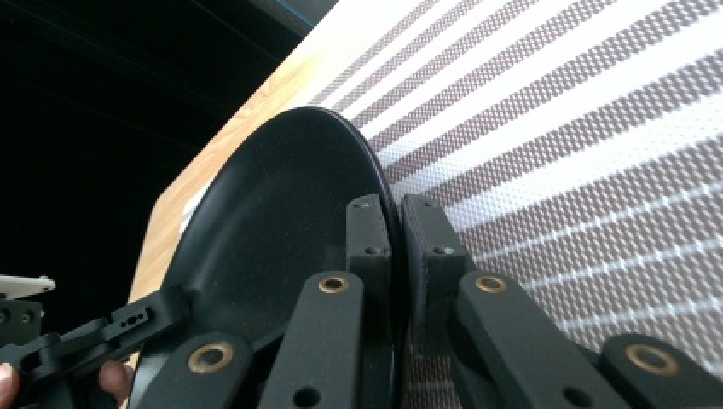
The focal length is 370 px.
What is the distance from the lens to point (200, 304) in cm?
22.3

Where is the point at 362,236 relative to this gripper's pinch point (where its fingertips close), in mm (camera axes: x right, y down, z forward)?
(-8, 1, -27)

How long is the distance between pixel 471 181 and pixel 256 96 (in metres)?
0.28

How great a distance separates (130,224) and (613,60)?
4.949 ft

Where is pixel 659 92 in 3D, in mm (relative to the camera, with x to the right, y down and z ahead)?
(83, -31, 102)

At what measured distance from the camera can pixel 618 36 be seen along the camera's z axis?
0.377ft

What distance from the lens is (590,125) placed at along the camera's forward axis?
4.45 inches

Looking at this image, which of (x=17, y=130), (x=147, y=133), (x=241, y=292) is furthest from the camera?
(x=147, y=133)

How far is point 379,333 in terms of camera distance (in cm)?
8.1

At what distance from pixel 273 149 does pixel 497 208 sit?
132 mm

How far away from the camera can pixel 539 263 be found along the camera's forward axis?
11.2 cm

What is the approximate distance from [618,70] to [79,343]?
264 millimetres

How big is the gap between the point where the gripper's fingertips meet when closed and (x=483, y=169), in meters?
0.05

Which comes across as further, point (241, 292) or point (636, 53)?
point (241, 292)

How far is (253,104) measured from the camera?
0.36m

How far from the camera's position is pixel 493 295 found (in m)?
0.07

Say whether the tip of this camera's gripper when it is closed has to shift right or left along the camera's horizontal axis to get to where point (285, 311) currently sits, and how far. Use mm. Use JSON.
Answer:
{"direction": "left", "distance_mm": 44}

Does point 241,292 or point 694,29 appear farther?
point 241,292

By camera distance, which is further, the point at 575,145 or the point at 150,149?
the point at 150,149

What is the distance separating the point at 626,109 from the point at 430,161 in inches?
2.80

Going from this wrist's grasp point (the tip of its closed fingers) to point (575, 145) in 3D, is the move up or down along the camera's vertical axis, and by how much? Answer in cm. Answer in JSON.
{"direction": "up", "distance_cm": 2.5}

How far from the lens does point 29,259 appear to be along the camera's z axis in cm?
110.3

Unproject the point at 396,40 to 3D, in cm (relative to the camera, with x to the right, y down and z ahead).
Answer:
(2.0, -9.2, 20.6)

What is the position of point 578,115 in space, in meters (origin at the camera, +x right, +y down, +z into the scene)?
(0.069, -0.028, 0.117)

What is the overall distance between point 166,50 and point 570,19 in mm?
1440

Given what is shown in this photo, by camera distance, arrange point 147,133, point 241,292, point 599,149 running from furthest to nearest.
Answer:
1. point 147,133
2. point 241,292
3. point 599,149

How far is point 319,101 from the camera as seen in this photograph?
25.5cm
